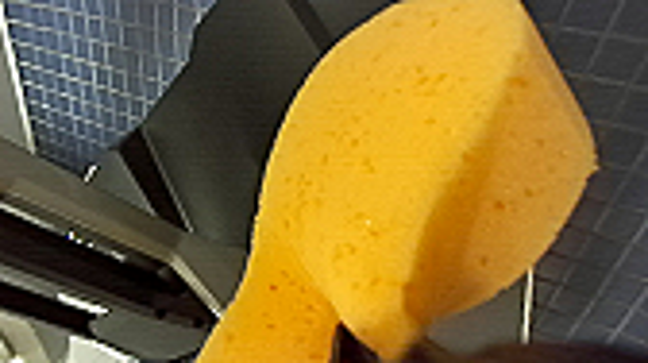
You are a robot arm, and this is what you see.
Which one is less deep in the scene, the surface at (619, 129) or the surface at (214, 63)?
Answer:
The surface at (214, 63).
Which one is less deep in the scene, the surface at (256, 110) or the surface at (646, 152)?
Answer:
The surface at (256, 110).
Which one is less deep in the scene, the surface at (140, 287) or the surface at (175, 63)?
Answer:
The surface at (140, 287).
